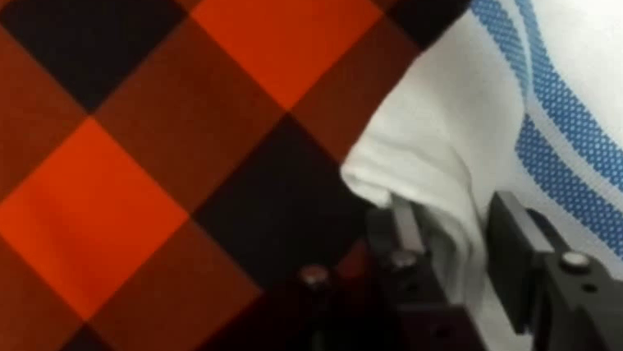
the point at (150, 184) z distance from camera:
6.8 inches.
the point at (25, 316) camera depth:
6.8 inches.
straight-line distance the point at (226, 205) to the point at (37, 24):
3.0 inches.
